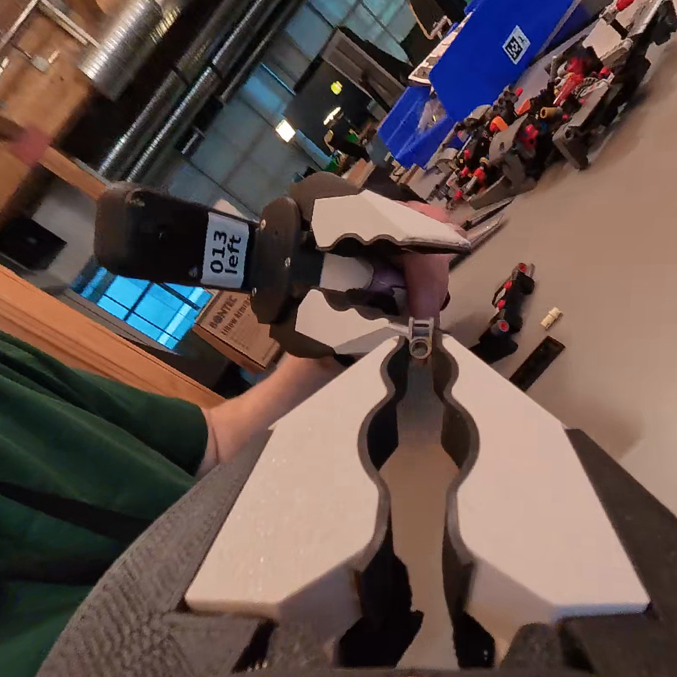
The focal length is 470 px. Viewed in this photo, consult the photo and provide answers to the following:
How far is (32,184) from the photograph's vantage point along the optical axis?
5491mm

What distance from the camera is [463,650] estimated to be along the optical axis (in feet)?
0.530

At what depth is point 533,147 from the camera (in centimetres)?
37.5

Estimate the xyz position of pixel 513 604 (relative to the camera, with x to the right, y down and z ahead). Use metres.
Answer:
(0.025, 0.038, 0.060)

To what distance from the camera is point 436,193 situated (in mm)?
546

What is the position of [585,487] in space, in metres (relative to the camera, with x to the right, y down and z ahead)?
(0.043, 0.026, 0.073)

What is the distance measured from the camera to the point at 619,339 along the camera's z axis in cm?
19.2

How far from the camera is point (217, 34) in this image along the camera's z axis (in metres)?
5.557

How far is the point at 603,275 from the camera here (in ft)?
0.757

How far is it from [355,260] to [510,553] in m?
0.226

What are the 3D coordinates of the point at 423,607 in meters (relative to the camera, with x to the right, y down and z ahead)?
(0.039, 0.121, 0.196)

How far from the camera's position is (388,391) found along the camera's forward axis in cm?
10.4

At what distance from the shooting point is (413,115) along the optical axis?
83.9 cm
